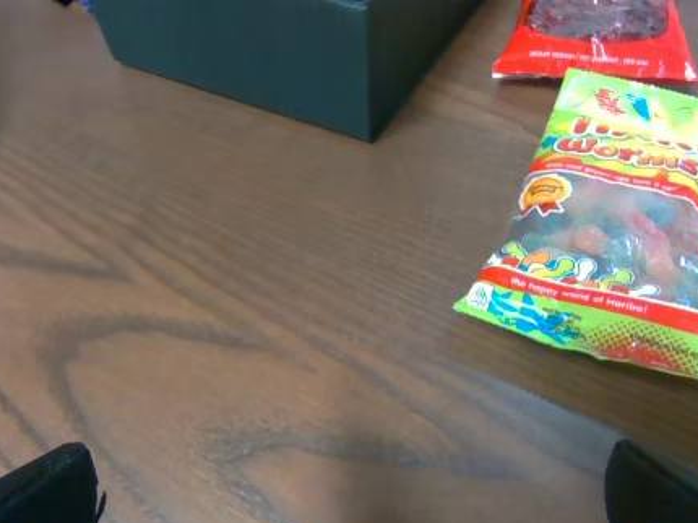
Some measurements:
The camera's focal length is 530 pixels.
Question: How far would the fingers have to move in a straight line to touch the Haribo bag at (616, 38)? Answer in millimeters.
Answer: 317 millimetres

